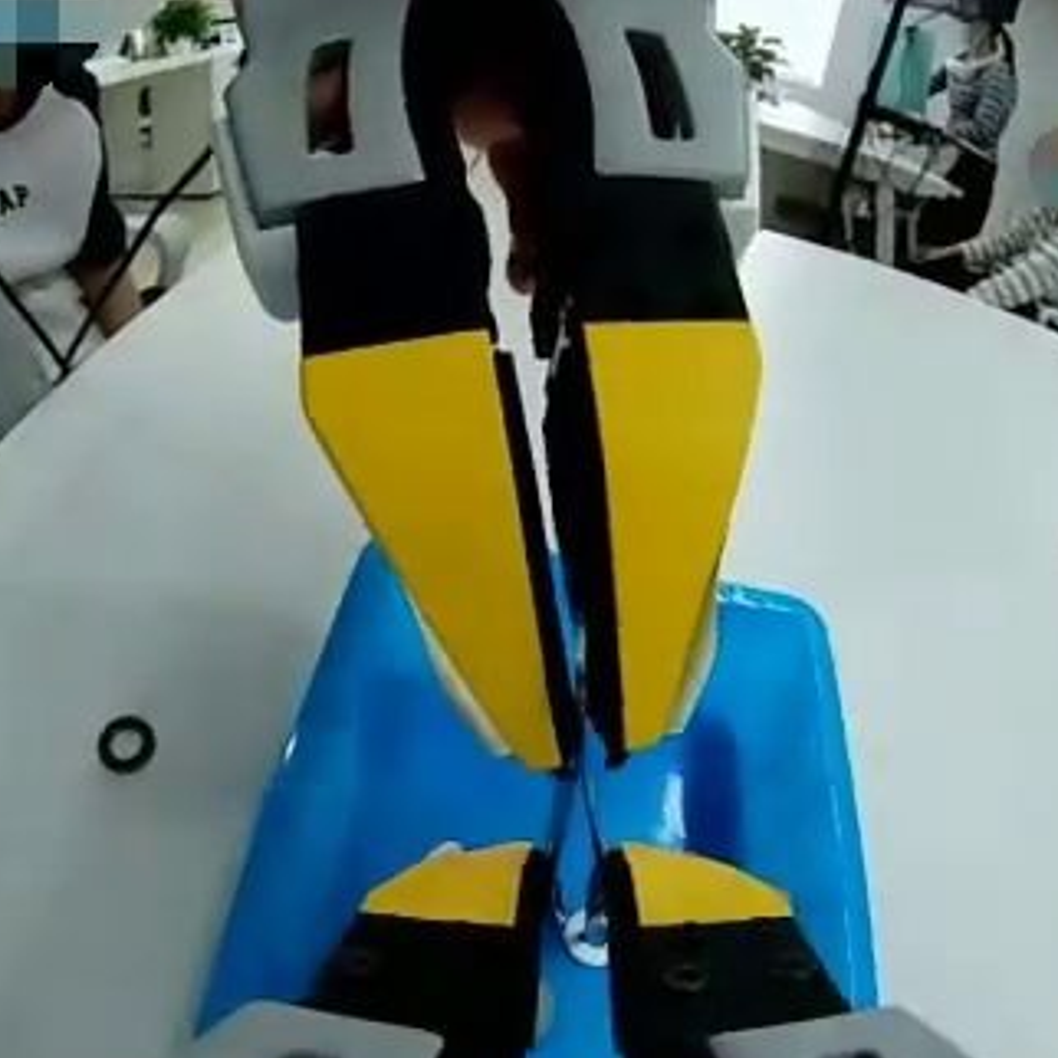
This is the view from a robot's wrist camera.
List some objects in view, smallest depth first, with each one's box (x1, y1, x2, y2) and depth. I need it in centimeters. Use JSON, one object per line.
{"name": "green potted plant", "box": [720, 26, 785, 102], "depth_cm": 236.8}
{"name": "white cabinet", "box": [89, 46, 237, 200], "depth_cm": 241.2}

